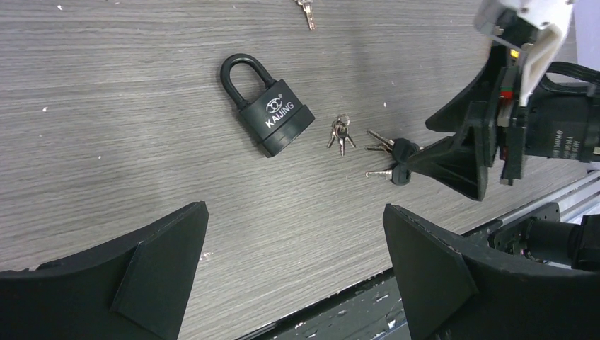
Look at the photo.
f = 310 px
Which has less clearance from the photo's top edge, the thin key at (311, 23) or the black padlock?
Answer: the thin key
Turn the image upside down: which of the black padlock or the thin key at (311, 23) would now appear higher?
Answer: the black padlock
